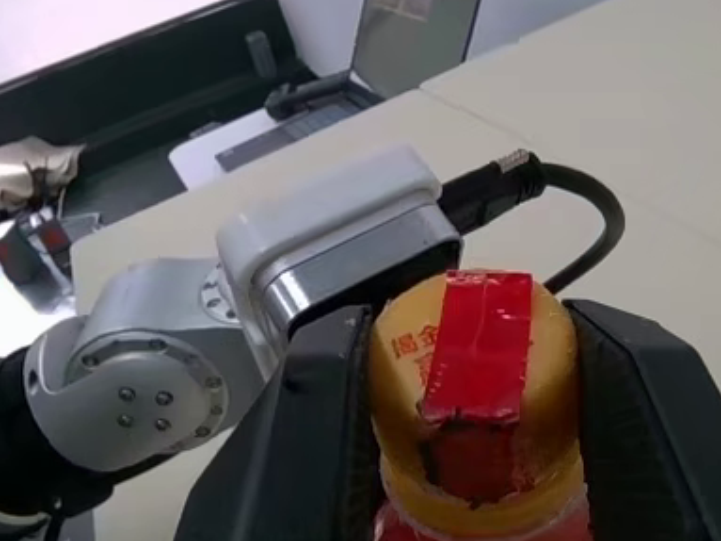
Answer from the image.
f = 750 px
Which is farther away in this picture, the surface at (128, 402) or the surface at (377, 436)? The surface at (128, 402).
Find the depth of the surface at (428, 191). 14.9 cm.
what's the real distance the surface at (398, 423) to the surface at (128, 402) 17.5 cm.
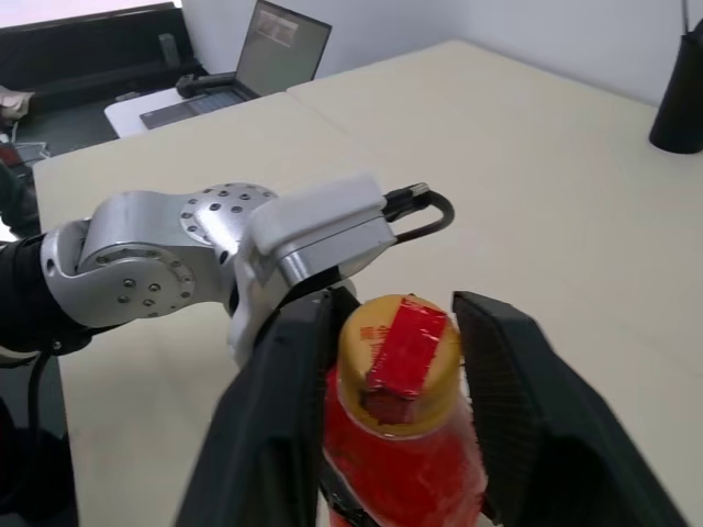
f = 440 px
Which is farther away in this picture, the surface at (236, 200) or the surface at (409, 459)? The surface at (236, 200).
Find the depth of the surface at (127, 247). 20.4 cm.
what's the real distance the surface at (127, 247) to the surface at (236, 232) 5.1 cm.
